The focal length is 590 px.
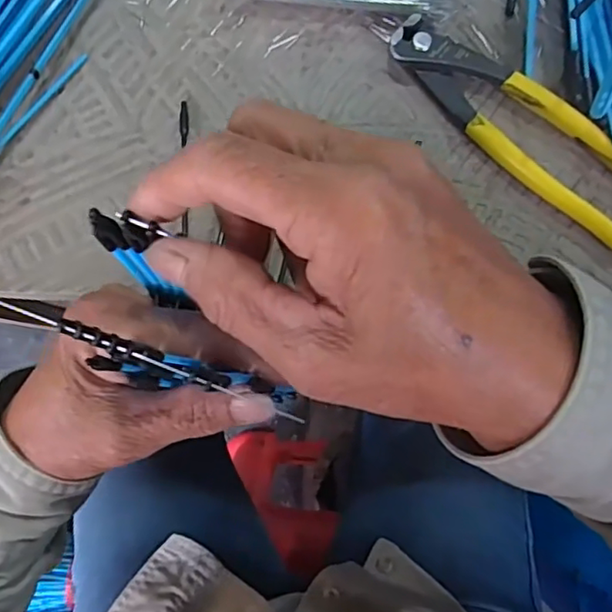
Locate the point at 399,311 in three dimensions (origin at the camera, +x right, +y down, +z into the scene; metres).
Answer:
(0.023, 0.001, 0.141)

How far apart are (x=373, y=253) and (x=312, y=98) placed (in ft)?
0.68

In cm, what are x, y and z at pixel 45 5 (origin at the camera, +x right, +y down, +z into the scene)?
(-14.1, -16.3, 31.4)

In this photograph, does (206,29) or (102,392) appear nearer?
(102,392)

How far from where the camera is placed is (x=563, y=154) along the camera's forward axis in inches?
12.01

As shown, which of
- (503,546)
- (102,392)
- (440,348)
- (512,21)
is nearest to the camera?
(440,348)

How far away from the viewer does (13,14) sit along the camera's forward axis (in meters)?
0.31

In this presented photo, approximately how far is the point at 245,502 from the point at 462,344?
46.8 cm

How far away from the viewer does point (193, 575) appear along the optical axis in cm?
47.9

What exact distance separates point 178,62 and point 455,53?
151mm

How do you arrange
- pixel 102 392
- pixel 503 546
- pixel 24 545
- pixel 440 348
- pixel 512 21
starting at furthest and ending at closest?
pixel 503 546
pixel 512 21
pixel 24 545
pixel 102 392
pixel 440 348

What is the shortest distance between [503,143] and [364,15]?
0.11m

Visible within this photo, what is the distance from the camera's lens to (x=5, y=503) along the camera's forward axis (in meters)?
0.24

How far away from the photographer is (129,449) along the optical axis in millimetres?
219

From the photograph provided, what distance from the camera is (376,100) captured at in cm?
31.4

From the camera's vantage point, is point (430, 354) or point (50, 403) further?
point (50, 403)

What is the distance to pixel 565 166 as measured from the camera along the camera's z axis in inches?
12.02

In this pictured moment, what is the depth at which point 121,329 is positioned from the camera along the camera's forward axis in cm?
21.5

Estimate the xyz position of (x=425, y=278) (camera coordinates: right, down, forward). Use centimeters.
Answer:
(2.9, -0.7, 14.0)

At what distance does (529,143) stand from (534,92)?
2.6 centimetres

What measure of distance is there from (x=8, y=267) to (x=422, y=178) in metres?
0.24

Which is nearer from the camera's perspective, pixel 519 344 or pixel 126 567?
pixel 519 344

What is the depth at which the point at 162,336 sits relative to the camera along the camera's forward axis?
8.49 inches
